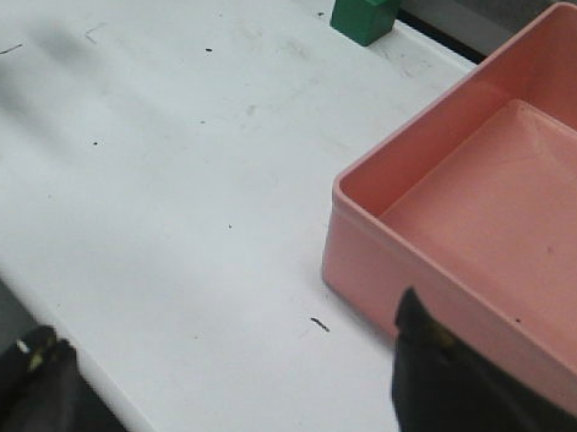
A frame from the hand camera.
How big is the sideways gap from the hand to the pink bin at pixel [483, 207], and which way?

right 20.8 cm

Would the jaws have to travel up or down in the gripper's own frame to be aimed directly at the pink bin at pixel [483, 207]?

down

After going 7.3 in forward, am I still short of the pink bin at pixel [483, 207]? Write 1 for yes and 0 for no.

1

